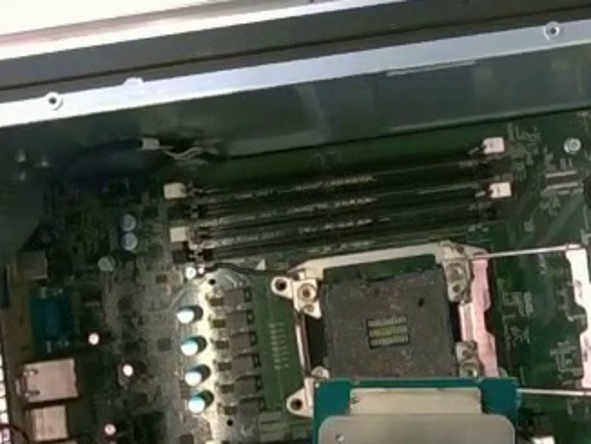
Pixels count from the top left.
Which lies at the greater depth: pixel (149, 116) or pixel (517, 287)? Pixel (517, 287)
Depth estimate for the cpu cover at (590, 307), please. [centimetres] 32.4 cm
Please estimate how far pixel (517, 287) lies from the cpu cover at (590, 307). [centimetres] 3.5 cm
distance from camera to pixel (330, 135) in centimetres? 33.1 cm
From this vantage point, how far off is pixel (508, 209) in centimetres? 33.1 cm
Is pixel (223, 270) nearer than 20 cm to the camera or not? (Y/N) N
